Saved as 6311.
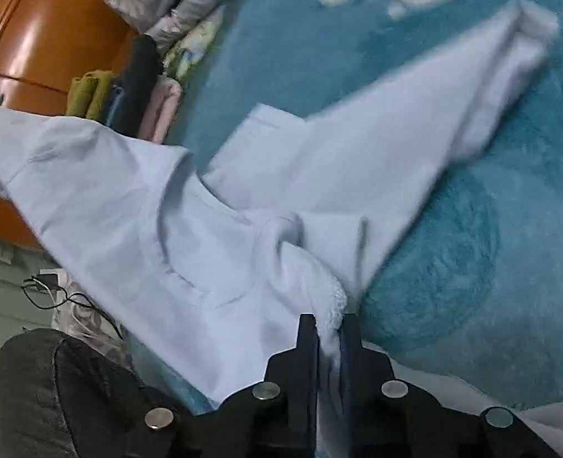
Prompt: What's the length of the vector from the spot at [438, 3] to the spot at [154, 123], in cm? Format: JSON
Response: {"result_cm": 49.0}

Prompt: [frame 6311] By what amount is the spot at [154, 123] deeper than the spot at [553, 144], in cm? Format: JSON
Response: {"result_cm": 43.6}

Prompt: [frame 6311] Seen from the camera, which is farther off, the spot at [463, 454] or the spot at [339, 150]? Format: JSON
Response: {"result": "spot at [339, 150]"}

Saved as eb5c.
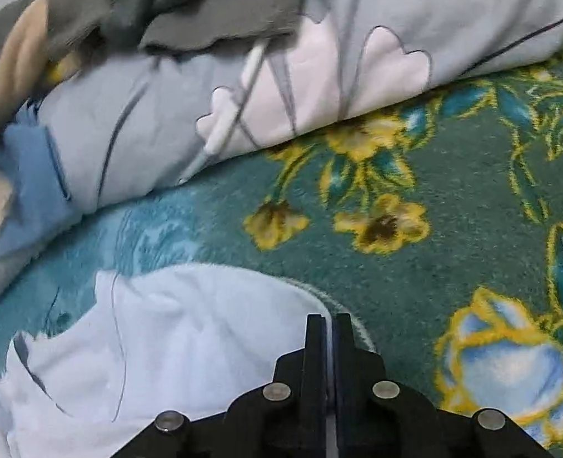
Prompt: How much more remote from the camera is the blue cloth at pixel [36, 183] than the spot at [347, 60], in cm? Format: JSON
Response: {"result_cm": 4.1}

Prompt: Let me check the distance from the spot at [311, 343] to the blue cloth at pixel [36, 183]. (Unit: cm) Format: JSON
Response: {"result_cm": 21.1}

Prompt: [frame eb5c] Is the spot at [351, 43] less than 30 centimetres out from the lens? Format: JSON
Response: {"result": true}

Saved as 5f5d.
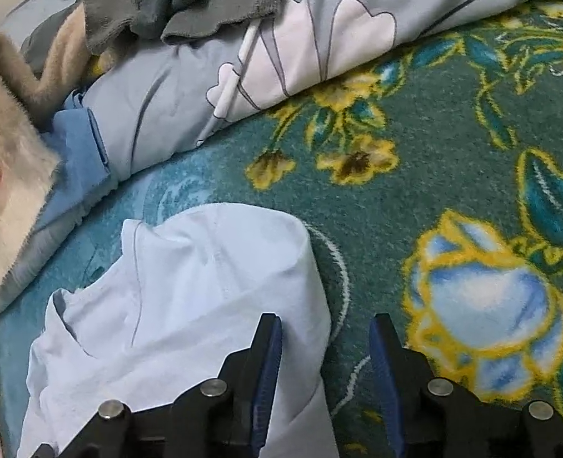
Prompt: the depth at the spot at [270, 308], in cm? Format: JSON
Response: {"result_cm": 15.3}

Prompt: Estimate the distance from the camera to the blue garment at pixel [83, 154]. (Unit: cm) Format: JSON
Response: {"result_cm": 24.3}

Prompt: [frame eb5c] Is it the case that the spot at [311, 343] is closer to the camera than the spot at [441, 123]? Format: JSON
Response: {"result": true}

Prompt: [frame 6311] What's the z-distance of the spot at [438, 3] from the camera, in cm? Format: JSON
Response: {"result_cm": 15.5}

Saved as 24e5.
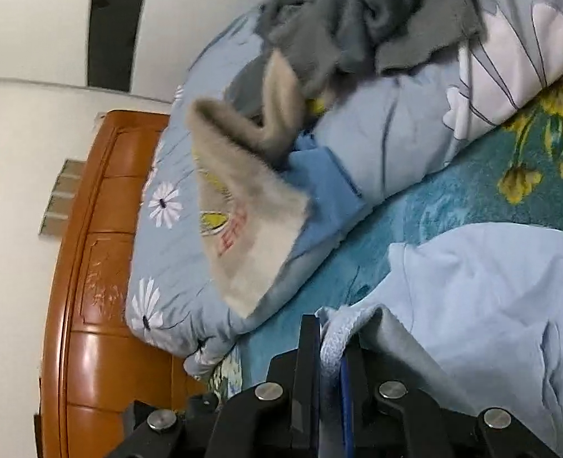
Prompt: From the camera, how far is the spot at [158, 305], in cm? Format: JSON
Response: {"result_cm": 88.6}

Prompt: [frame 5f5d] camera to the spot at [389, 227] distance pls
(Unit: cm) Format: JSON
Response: {"result_cm": 15.4}

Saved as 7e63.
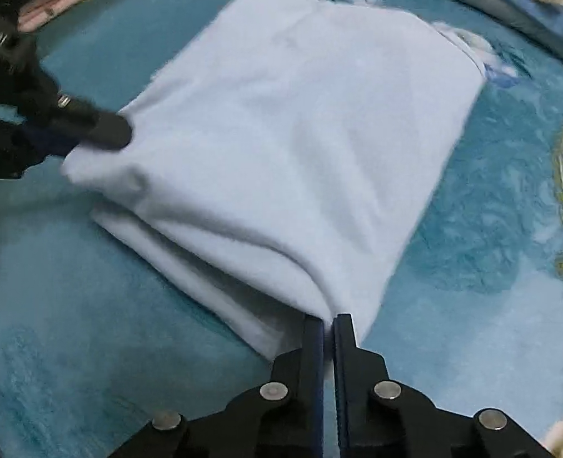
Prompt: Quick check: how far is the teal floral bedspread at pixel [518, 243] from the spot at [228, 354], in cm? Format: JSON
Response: {"result_cm": 19.0}

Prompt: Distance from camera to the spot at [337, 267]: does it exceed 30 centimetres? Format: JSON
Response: {"result": false}

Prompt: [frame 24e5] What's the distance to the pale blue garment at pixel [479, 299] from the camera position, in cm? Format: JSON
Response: {"result_cm": 18.0}

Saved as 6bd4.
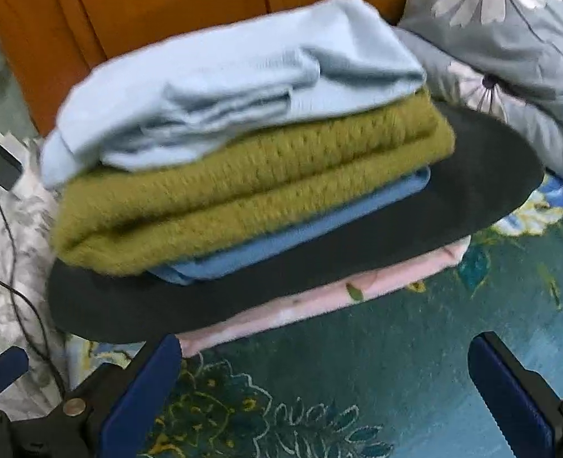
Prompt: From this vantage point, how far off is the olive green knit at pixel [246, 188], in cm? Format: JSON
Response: {"result_cm": 18.5}

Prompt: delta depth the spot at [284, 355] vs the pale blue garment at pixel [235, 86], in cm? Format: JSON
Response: {"result_cm": 11.2}

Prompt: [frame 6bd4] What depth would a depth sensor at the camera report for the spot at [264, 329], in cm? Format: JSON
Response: {"result_cm": 29.5}

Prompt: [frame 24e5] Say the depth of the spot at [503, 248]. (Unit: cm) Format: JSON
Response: {"result_cm": 16.5}

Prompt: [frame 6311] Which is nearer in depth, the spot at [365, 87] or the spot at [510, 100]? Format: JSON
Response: {"result": "spot at [510, 100]"}

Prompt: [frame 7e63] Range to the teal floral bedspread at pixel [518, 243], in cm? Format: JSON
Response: {"result_cm": 18.0}

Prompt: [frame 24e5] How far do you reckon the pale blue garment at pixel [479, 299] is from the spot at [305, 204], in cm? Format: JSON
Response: {"result_cm": 18.6}

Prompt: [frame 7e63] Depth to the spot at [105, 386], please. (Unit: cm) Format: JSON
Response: {"result_cm": 16.8}

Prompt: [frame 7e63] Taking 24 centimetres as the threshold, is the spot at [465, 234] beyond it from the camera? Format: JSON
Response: {"result": false}

